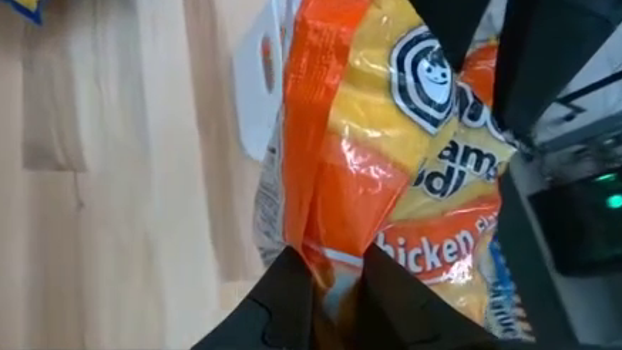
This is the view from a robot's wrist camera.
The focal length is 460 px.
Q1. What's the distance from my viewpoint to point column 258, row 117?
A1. 16.0 inches

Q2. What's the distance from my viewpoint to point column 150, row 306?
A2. 12.2 inches

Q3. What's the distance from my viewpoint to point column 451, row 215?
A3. 4.7 inches

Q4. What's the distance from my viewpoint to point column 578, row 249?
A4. 105.0 inches

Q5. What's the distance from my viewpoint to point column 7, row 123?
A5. 11.4 inches

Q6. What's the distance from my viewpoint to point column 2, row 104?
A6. 11.5 inches

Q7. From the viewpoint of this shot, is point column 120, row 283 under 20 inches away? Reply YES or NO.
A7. YES

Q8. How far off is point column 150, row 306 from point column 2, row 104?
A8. 6.6 inches

